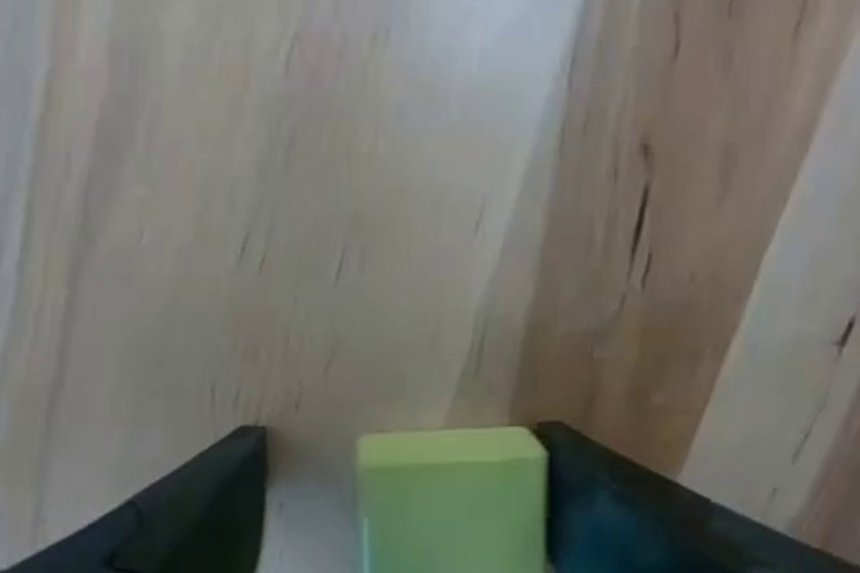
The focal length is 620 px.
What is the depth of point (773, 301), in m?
0.097
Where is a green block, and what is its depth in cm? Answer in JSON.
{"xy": [449, 482], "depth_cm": 8.4}
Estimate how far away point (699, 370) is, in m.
0.099
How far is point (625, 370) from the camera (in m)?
0.099
